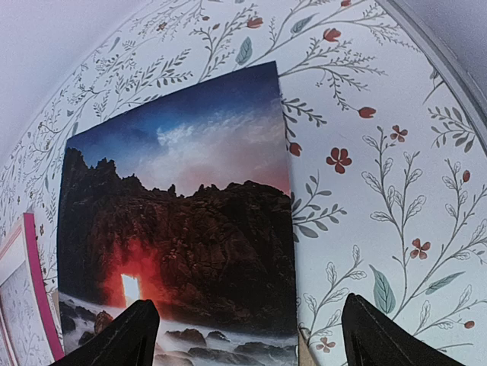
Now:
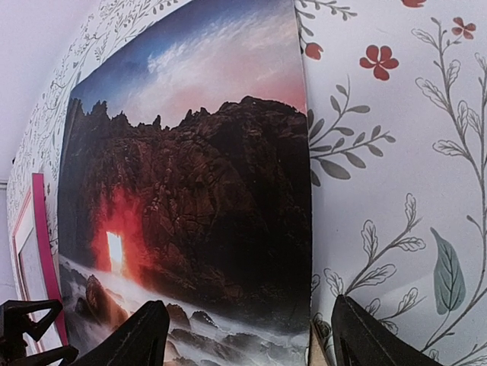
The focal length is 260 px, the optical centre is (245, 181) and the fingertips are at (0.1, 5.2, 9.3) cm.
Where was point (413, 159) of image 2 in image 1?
[357, 224]
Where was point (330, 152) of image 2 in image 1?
[305, 220]
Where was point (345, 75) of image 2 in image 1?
[316, 169]
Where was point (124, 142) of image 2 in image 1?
[138, 201]
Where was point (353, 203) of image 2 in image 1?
[320, 252]
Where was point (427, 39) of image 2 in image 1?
[372, 143]
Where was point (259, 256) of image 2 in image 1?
[260, 288]
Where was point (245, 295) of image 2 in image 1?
[251, 315]
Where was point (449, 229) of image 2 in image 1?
[381, 264]
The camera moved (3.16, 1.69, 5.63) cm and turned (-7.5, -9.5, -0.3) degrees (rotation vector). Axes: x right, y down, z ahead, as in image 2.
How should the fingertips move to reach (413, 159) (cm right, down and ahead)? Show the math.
Same point in image 1: (357, 224)
Lens distortion: too large to triangulate
Depth by eye ≈ 8.4 cm
Right of the camera ≈ 6.4 cm
Down from the camera ≈ -0.8 cm
From the fingertips = (right, down, depth) − fingertips = (6.4, -0.8, 8.4) − (0.1, 5.2, 9.3) = (6.3, -6.0, -0.9) cm
Between the fingers? no
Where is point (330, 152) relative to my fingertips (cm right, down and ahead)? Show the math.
Same point in image 1: (305, 220)
Lens distortion: too large to triangulate
Depth by eye ≈ 10.3 cm
Right of the camera = (x − centre x) × depth ÷ focal length = (330 − 245) × 10.3 ÷ 260 = 3.4 cm
Down from the camera = (y − centre y) × depth ÷ focal length = (152 − 181) × 10.3 ÷ 260 = -1.1 cm
From the fingertips = (right, down, depth) − fingertips = (3.4, -1.1, 10.3) − (0.1, 5.2, 9.3) = (3.3, -6.3, 1.0) cm
Between the fingers? no
